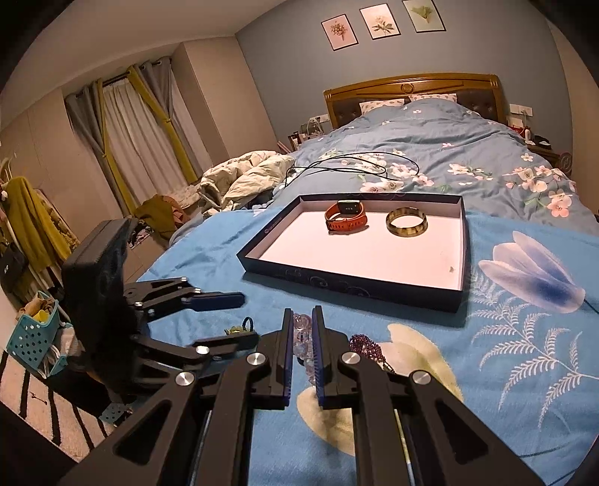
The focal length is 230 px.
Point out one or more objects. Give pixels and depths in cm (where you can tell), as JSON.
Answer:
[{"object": "green trinket", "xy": [234, 330]}, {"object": "bed", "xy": [431, 142], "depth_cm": 89.3}, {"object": "purple bead bracelet", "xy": [365, 346]}, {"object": "teal basket", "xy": [36, 333]}, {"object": "dark blue tray", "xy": [352, 290], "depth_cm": 24.1}, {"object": "gold bangle", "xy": [407, 221]}]

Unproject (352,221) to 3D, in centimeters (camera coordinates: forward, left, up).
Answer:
(33.2, -7.6, 5.6)

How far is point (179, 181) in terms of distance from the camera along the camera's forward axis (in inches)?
92.80

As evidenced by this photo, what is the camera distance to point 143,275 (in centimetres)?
47.7

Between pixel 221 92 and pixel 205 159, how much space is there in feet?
2.876

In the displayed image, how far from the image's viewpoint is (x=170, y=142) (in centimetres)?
213.4

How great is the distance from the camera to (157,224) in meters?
1.818

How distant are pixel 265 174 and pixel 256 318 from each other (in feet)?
2.803

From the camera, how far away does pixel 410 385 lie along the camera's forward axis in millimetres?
62

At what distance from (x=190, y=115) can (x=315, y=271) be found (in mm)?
2959

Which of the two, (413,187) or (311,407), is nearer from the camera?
(311,407)

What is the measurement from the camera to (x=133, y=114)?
5.464 ft

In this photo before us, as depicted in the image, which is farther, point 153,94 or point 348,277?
point 153,94

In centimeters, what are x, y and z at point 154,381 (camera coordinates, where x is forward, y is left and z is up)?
(11.5, 9.8, -8.2)

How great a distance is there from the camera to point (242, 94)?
2261 mm

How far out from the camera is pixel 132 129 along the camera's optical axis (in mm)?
1724

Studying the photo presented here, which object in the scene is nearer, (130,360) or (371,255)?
(130,360)

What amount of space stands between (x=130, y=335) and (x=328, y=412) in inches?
6.66
